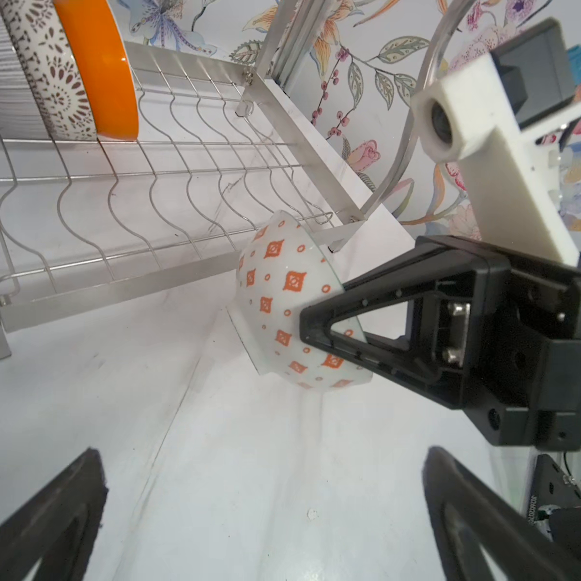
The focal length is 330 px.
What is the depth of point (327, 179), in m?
0.43
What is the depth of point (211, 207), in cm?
38.8
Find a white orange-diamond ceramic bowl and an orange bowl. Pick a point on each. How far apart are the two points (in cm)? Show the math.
White orange-diamond ceramic bowl: at (287, 277), depth: about 16.9 cm
Orange bowl: at (91, 25), depth: about 25.0 cm
Gap across the image: about 23.3 cm
Depth gap = 25.0 - 16.9 = 8.1 cm
Straight-line distance = sqrt(gap across the image^2 + depth gap^2) = sqrt(23.3^2 + 8.1^2) = 24.7 cm
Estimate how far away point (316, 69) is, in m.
0.68
